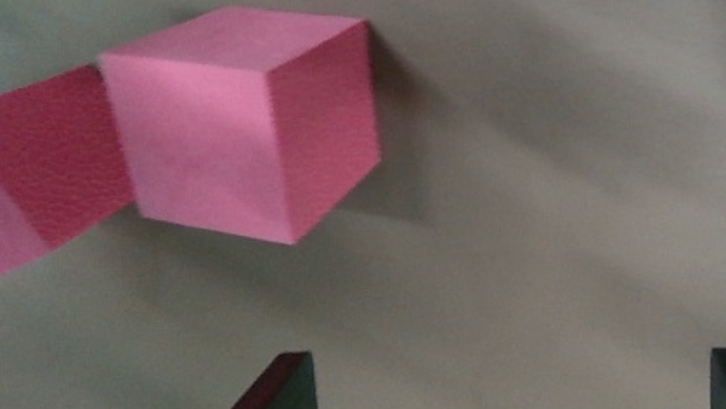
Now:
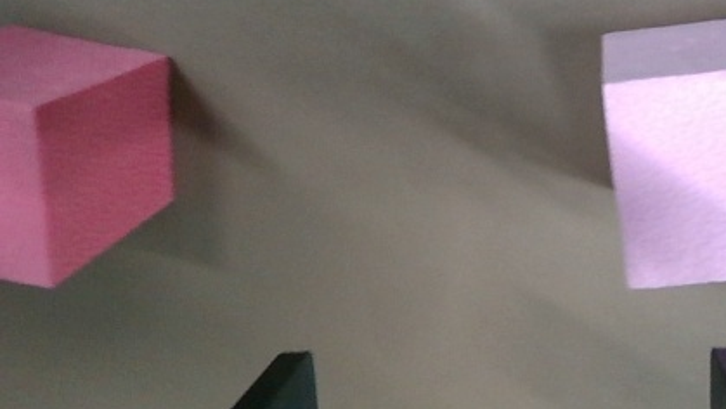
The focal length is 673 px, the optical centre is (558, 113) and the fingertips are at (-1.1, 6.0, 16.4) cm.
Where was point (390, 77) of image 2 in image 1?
[584, 17]
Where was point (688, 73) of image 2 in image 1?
out of view
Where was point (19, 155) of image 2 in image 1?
[256, 119]
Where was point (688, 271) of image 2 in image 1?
out of view
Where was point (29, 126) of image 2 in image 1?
[261, 92]
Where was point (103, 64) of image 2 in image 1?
[311, 32]
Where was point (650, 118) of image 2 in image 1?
out of view
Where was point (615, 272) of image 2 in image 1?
out of view
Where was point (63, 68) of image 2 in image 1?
[279, 38]
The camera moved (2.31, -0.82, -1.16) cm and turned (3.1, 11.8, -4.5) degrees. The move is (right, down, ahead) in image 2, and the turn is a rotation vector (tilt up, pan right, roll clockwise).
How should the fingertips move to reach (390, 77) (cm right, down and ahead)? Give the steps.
In image 1: (584, 17)
Lens distortion: small
With the camera's turn undone = (584, 17) rotated by (-3.1, -11.8, 4.5) degrees = (451, 50)
Shift in x = 451 - 390 = 61 px
Pixels from centre = 451 - 558 = -107 px
Depth = (focal length × move right - pixels from centre × move ahead) / shift = (673 × 2.31 - (-107) × (-1.16)) / 61 = (1554.63 - 124.12) / 61 = 1430.51 / 61 = 23.5 cm
Right of the camera = (x - centre x) × depth / focal length = (390 - 558) × 23.5 / 673 = -5.9 cm
Down from the camera = (y - centre y) × depth / focal length = (77 - 113) × 23.5 / 673 = -1.3 cm
Offset = (right, down, depth) - fingertips = (-5.9, -1.3, 23.5) - (-1.1, 6.0, 16.4) = (-4.8, -7.3, 7.1) cm
Would the fingertips close on that exact spot? no
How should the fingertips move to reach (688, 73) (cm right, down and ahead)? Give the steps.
In image 1: out of view, so can't triangulate
Estimated depth ≈ 16.3 cm
Right of the camera = (x - centre x) × depth / focal length = (688 - 558) × 16.3 / 673 = 3.1 cm
Down from the camera = (y - centre y) × depth / focal length = (73 - 113) × 16.3 / 673 = -1.0 cm
Offset = (right, down, depth) - fingertips = (3.1, -1.0, 16.3) - (-1.1, 6.0, 16.4) = (4.2, -7.0, -0.1) cm
Would the fingertips close on that exact spot? no
